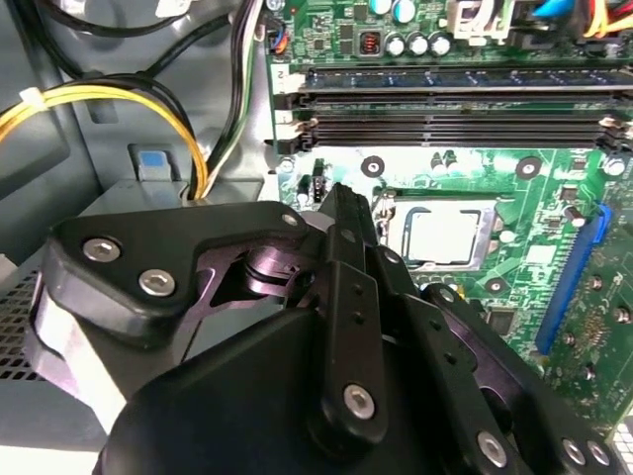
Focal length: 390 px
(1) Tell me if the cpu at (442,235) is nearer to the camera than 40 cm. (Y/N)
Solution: Y.
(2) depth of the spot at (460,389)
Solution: Its depth is about 7.6 cm.
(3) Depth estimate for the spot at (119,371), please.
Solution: The spot at (119,371) sits about 6.3 cm away.
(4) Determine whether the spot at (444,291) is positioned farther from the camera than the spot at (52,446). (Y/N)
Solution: Y.
